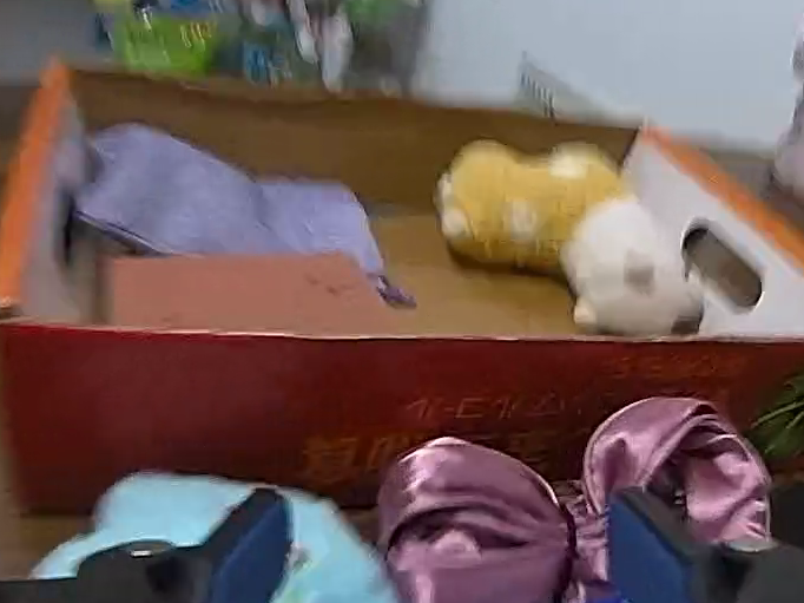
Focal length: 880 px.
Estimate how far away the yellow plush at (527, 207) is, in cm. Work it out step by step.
Actual size ≈ 7.5 cm
Edge pixels: (437, 205), (591, 210)
Size in the image = sqrt((591 - 437)^2 + (210 - 205)^2) = 154 px
Distance from the camera = focal length * actual size / size in the image = 880 * 7.5 / 154 = 42.9 cm
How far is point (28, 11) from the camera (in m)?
3.268
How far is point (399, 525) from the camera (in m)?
0.224
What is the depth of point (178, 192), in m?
0.358
